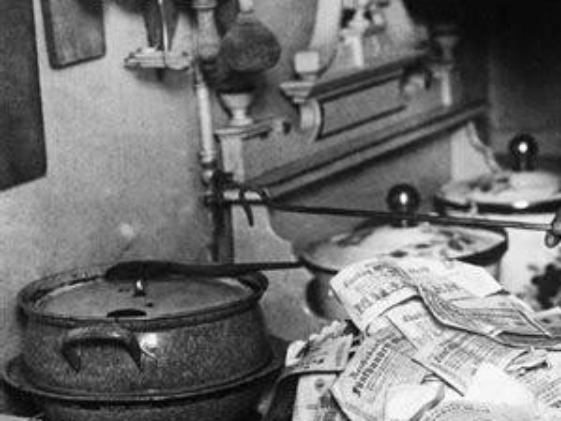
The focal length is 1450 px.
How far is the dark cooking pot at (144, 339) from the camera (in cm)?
220.1
